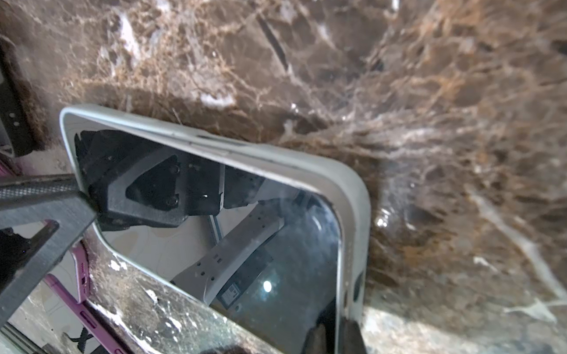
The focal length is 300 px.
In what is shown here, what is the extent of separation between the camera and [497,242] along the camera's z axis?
68 mm

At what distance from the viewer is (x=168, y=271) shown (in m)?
0.160

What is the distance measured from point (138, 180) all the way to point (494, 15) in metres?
0.143

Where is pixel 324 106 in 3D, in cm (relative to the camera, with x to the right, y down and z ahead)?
(1.2, -1.9, 8.4)

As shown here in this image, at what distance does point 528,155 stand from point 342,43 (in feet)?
0.168

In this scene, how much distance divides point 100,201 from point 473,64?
0.171m

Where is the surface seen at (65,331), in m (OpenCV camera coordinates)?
(-0.221, 0.150, 0.352)

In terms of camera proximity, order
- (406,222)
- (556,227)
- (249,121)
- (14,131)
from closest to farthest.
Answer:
(556,227) < (406,222) < (249,121) < (14,131)

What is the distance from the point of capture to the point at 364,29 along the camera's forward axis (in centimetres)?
7.0

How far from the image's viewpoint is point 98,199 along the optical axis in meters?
0.163

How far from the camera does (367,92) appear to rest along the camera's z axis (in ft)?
0.246

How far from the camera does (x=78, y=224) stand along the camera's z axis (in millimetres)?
162

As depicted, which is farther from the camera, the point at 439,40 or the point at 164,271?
the point at 164,271

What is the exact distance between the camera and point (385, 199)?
82mm

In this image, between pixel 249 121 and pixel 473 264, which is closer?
pixel 473 264

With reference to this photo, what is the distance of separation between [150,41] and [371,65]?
0.283ft

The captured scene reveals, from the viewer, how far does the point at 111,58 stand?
0.136m

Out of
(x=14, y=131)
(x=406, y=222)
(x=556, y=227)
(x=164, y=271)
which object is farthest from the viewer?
(x=14, y=131)

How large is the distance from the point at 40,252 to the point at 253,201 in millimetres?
117

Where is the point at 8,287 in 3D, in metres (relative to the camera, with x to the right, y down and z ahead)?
(-0.123, 0.047, 0.159)

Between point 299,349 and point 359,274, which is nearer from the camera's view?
point 359,274

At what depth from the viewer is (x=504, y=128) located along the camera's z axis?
5.9 centimetres

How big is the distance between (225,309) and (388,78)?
118 millimetres
